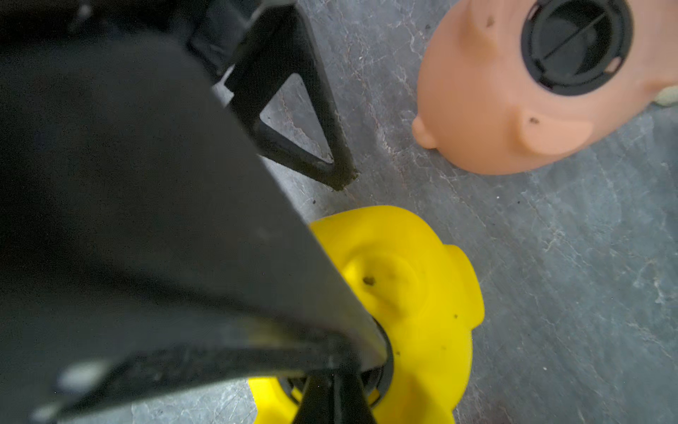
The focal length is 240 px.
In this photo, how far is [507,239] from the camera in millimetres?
195

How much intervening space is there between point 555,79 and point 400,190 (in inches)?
4.07

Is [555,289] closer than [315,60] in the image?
No

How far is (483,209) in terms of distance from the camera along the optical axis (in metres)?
0.193

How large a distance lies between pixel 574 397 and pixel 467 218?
0.165m

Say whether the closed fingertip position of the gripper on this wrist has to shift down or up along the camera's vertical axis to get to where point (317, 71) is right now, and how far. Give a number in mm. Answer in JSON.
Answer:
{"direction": "up", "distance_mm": 110}

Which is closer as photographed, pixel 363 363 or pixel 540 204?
pixel 363 363

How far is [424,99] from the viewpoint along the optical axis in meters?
0.144

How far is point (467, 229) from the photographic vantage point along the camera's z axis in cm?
19.2

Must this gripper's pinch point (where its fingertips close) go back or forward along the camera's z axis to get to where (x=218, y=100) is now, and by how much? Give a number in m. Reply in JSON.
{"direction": "back", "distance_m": 0.054}

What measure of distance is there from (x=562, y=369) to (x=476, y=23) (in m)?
0.254

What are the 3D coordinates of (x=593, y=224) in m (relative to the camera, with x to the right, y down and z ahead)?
(0.222, 0.010, 0.201)

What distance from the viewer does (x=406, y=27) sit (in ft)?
0.629

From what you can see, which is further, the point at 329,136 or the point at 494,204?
the point at 494,204

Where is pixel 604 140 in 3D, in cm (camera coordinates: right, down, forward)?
(23.4, -5.7, 20.3)

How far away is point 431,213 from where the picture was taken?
19.0 centimetres

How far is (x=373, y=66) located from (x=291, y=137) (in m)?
0.084

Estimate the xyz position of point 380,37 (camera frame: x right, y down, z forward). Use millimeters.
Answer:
(39, -130, 190)

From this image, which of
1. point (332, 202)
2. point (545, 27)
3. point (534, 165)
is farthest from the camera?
point (332, 202)

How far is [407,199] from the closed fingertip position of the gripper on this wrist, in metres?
0.126

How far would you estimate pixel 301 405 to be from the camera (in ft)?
0.202

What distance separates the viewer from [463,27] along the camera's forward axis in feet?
0.349

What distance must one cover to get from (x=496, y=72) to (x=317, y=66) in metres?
0.079

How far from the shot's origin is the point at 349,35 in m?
0.188

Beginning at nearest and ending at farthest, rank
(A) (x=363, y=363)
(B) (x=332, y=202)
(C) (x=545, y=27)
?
(A) (x=363, y=363) → (C) (x=545, y=27) → (B) (x=332, y=202)

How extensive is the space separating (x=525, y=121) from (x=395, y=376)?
108 millimetres

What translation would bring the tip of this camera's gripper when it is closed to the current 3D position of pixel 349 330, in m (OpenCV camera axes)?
(0.003, -0.027, -0.045)
